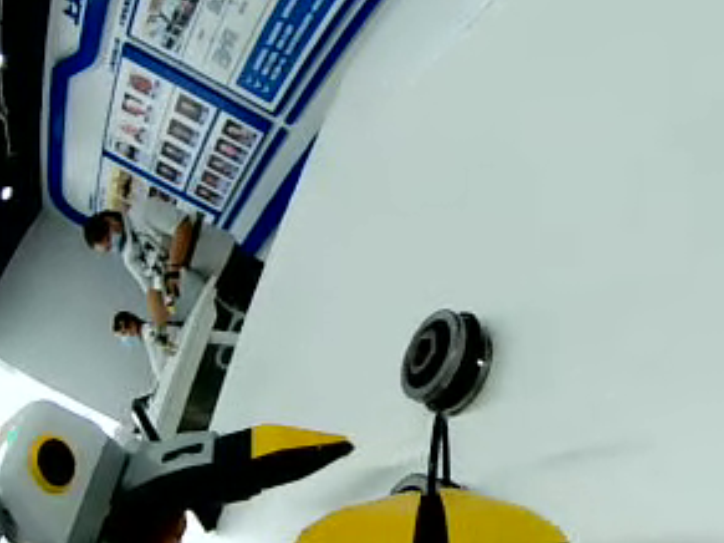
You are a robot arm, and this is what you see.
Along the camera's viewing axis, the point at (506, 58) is 34.7 cm out.
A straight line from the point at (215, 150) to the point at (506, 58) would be 318.8 cm long.
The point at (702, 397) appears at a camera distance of 11.4 cm.
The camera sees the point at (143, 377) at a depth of 425.8 cm.
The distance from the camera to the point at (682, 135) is 15.8 cm.
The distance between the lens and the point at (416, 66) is 58.7 cm.
